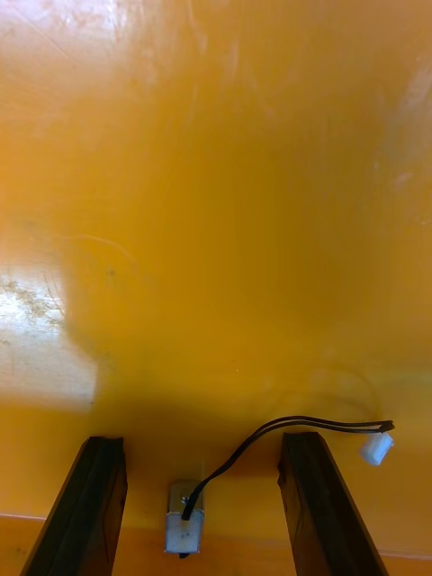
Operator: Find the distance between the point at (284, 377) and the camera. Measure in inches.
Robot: 3.5 inches
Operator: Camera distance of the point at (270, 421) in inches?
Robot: 3.8 inches
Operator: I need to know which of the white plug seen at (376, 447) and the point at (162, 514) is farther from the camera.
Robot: the point at (162, 514)
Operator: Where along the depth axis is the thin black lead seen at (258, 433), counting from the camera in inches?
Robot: 3.8 inches
